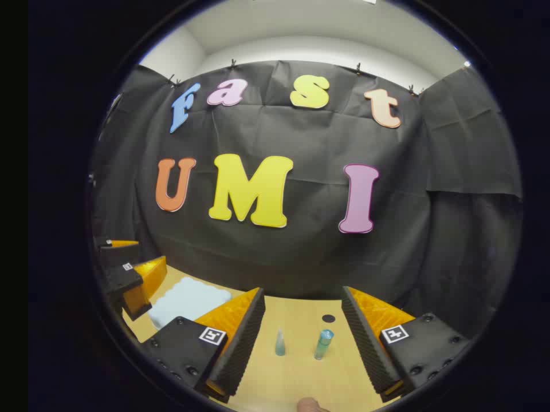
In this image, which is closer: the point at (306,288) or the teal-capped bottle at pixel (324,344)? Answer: Of the point at (306,288) and the teal-capped bottle at pixel (324,344), nearest the camera position is the teal-capped bottle at pixel (324,344).
